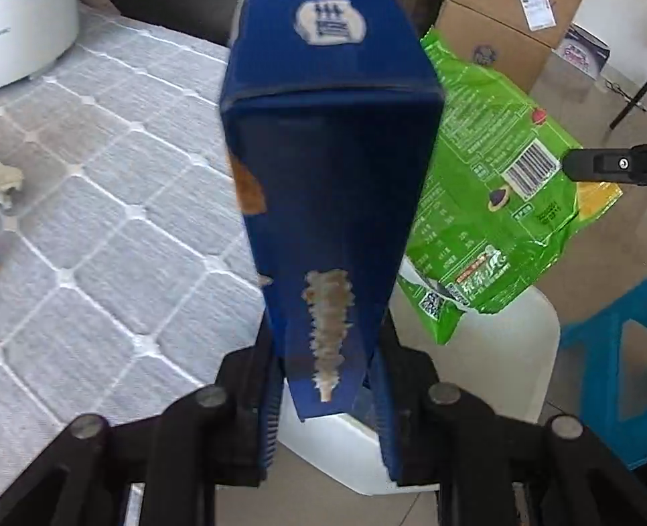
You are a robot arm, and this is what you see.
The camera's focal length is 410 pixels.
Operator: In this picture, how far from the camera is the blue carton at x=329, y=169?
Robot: Roughly 2.1 inches from the viewpoint.
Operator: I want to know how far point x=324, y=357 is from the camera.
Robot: Its depth is about 4.1 inches.
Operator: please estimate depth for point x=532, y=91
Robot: It's 53.2 inches away.
